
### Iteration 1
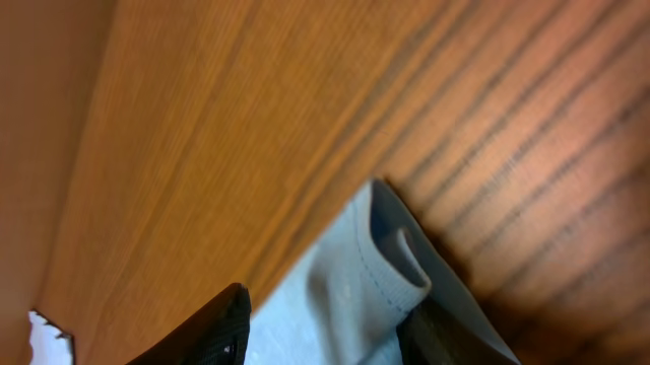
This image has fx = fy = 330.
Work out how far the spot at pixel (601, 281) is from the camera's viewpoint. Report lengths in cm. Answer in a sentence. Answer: The spot at pixel (601, 281) has a depth from the camera of 7.8 centimetres.
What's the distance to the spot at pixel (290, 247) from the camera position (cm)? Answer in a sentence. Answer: The spot at pixel (290, 247) is at a depth of 14.4 centimetres.
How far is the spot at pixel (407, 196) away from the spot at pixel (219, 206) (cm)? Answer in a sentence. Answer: From the spot at pixel (407, 196) to the spot at pixel (219, 206) it is 10.8 centimetres.

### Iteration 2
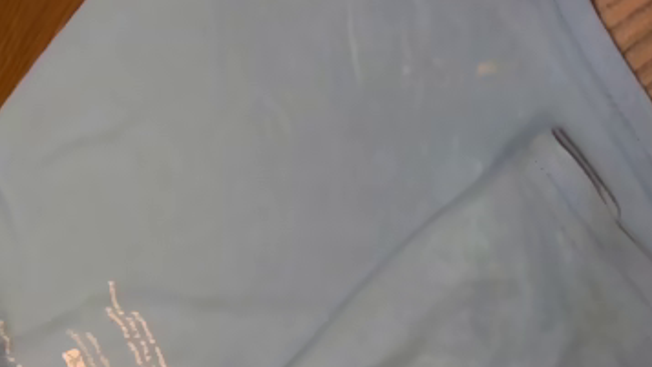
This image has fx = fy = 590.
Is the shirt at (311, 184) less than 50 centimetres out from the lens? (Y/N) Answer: Y
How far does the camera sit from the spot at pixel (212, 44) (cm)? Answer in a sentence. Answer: The camera is separated from the spot at pixel (212, 44) by 27.6 centimetres.
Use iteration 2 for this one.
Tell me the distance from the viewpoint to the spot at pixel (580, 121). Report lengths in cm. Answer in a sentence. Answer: The distance between the lens and the spot at pixel (580, 121) is 21.1 centimetres.

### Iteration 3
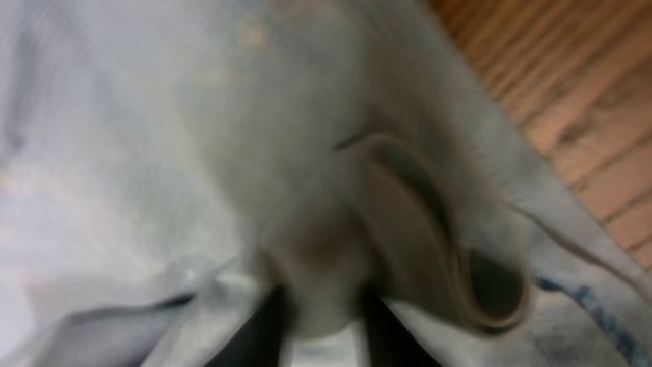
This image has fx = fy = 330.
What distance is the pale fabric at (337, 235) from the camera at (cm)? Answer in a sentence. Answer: The range from the camera to the pale fabric at (337, 235) is 9.0 centimetres.
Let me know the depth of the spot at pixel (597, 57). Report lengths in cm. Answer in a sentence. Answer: The camera sees the spot at pixel (597, 57) at a depth of 6.1 centimetres.

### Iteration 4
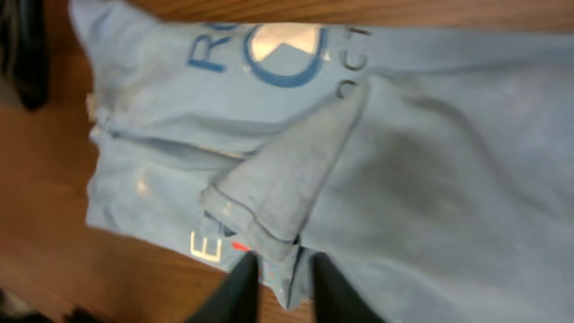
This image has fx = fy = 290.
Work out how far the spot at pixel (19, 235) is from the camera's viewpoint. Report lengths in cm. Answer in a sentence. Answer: Relative to the camera, the spot at pixel (19, 235) sits at a depth of 47.2 centimetres.
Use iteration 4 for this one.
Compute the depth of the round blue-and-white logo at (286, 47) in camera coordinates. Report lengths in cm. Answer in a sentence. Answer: The round blue-and-white logo at (286, 47) appears at a camera distance of 18.7 centimetres.
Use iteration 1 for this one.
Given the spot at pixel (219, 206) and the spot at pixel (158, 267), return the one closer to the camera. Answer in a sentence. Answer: Looking at the spot at pixel (219, 206) and the spot at pixel (158, 267), what sits nearer the lens is the spot at pixel (219, 206).
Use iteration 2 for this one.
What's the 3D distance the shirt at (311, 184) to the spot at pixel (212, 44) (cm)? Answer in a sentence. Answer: The spot at pixel (212, 44) lies at a distance from the shirt at (311, 184) of about 8.1 centimetres.
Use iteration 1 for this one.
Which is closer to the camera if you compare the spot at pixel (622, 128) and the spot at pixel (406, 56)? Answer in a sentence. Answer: Of the two, the spot at pixel (622, 128) and the spot at pixel (406, 56), the one nearest the camera is the spot at pixel (622, 128).
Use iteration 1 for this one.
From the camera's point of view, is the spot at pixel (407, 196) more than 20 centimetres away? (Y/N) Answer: N
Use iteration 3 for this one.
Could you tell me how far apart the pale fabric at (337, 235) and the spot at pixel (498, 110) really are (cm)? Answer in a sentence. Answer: Measured point to point, the pale fabric at (337, 235) and the spot at pixel (498, 110) are 4.9 centimetres apart.
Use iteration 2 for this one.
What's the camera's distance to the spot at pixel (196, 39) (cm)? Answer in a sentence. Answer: The spot at pixel (196, 39) appears at a camera distance of 28.0 centimetres.
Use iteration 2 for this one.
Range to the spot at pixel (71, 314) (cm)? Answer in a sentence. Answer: Seen from the camera, the spot at pixel (71, 314) lies at a depth of 34.3 centimetres.
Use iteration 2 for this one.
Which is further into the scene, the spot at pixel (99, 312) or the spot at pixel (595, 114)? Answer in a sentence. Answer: Between the spot at pixel (99, 312) and the spot at pixel (595, 114), the object deeper in the scene is the spot at pixel (99, 312).
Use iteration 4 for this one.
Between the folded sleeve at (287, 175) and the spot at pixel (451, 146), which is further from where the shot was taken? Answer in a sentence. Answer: Looking at the spot at pixel (451, 146) and the folded sleeve at (287, 175), the one further back is the folded sleeve at (287, 175).
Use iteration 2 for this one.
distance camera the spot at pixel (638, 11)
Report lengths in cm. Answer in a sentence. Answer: Measured from the camera, the spot at pixel (638, 11) is 20.1 centimetres away.
